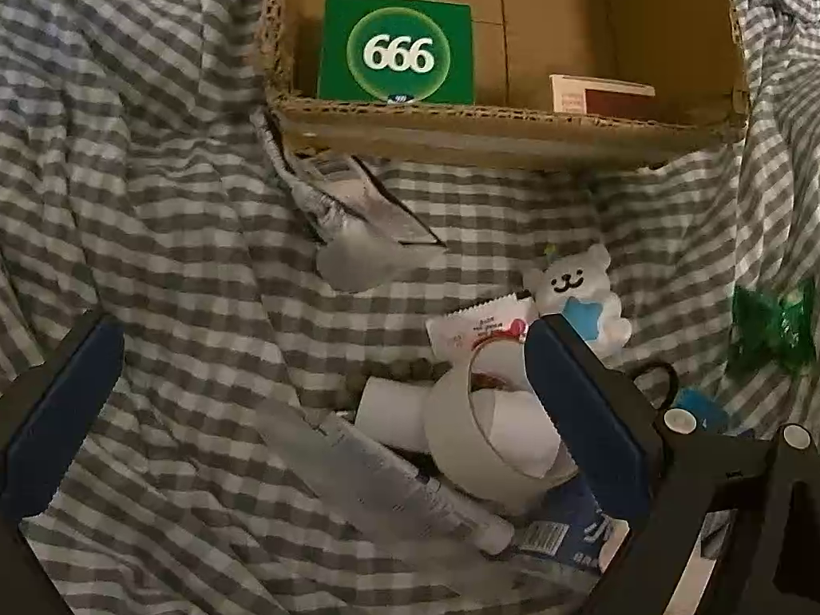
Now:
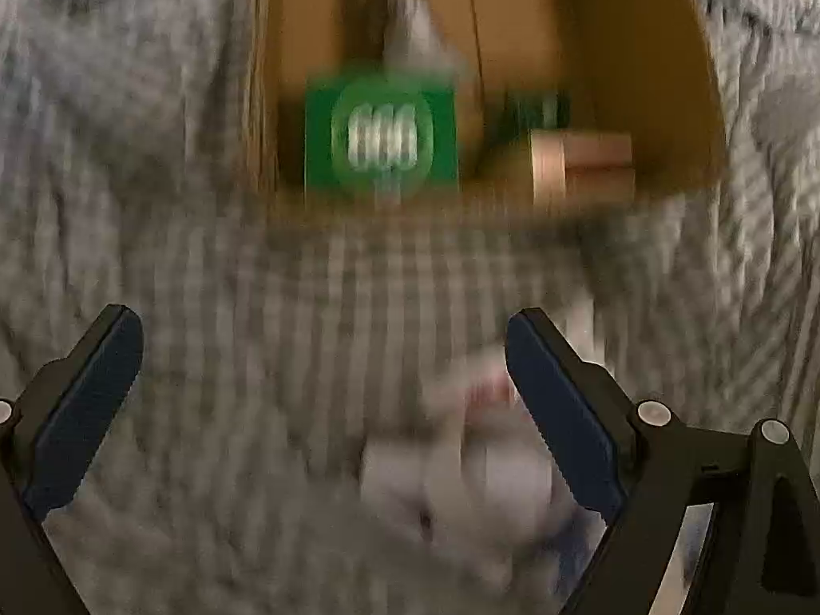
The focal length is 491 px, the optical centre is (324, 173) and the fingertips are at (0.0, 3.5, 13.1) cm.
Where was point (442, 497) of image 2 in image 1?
[441, 449]
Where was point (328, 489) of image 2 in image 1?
[319, 425]
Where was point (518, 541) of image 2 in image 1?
[520, 497]
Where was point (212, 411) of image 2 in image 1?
[204, 339]
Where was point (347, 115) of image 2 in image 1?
[365, 27]
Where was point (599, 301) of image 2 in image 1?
[614, 256]
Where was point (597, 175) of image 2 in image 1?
[618, 119]
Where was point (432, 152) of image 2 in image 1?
[449, 66]
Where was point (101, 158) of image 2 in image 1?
[115, 81]
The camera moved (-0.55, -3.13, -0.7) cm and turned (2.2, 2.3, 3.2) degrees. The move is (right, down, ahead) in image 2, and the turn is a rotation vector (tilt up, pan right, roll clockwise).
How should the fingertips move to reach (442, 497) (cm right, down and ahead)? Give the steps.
Same point in image 1: (441, 449)
Lens distortion: too large to triangulate
Depth by eye: about 19.8 cm
Right of the camera: about 5.8 cm
Down from the camera: about 15.9 cm
From the fingertips = (right, down, depth) - fingertips = (5.8, 15.9, 19.8) - (0.0, 3.5, 13.1) = (5.8, 12.4, 6.7) cm
Between the fingers? no
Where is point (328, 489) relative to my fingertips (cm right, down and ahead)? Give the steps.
Same point in image 1: (319, 425)
Lens distortion: too large to triangulate
Depth by eye: about 20.9 cm
Right of the camera: about 0.2 cm
Down from the camera: about 15.8 cm
From the fingertips = (right, down, depth) - fingertips = (0.2, 15.8, 20.9) - (0.0, 3.5, 13.1) = (0.2, 12.3, 7.8) cm
Between the fingers? no
